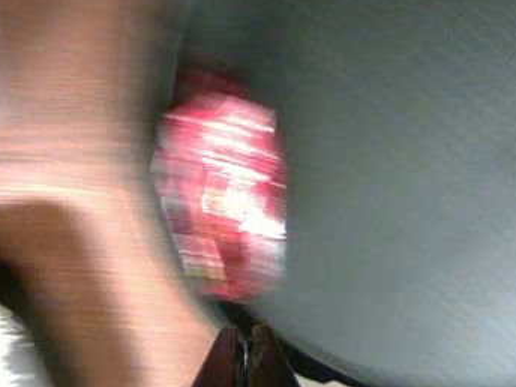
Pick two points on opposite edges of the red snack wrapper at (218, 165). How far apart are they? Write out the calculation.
Physical span ≈ 9.9 cm
Edges: (216, 296), (220, 77)
Apparent span = √((220 - 216)² + (296 - 77)²) = 219 px
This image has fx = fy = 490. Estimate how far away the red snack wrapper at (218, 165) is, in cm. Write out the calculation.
Distance = focal length × physical span / apparent span = 490 × 9.9 / 219 = 22.2 cm
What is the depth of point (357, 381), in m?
0.290
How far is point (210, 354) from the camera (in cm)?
8.0
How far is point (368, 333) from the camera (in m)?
0.272
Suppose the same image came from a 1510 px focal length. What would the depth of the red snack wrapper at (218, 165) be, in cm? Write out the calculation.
Distance = focal length × physical span / apparent span = 1510 × 9.9 / 219 = 68.3 cm
